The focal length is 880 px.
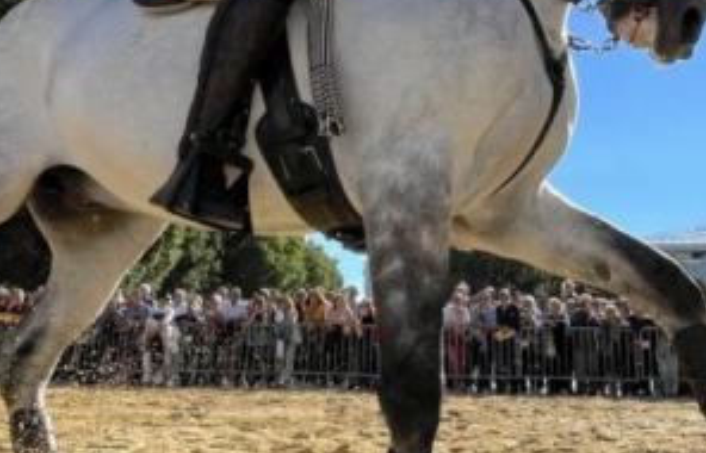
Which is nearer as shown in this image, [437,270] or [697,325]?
[437,270]

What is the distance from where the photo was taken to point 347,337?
58.4 ft

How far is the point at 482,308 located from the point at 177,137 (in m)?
14.8

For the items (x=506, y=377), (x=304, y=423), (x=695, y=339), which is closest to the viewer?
(x=695, y=339)

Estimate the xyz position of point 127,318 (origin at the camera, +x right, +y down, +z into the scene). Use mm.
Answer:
(-4586, 1810, 19063)

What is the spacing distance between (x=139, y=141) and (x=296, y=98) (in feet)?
2.54

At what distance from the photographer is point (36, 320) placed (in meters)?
4.47

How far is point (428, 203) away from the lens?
271cm

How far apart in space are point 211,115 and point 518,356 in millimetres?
14421

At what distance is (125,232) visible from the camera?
4.52m

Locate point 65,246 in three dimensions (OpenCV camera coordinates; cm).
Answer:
(-140, 8, 453)

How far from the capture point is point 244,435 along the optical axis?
27.2 feet

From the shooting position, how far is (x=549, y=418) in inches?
417

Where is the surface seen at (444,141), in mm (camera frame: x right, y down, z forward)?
(292, -270, 2752)

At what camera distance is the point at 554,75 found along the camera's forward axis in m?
3.09

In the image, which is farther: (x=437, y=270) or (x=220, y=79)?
(x=220, y=79)

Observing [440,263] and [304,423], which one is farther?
[304,423]

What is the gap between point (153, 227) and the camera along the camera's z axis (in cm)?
453

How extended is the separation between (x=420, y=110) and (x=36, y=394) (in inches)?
100

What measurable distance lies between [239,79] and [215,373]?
51.4 feet

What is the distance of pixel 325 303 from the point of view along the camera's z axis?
18503mm

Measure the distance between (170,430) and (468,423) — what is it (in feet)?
10.5

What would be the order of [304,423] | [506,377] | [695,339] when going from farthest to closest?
[506,377]
[304,423]
[695,339]
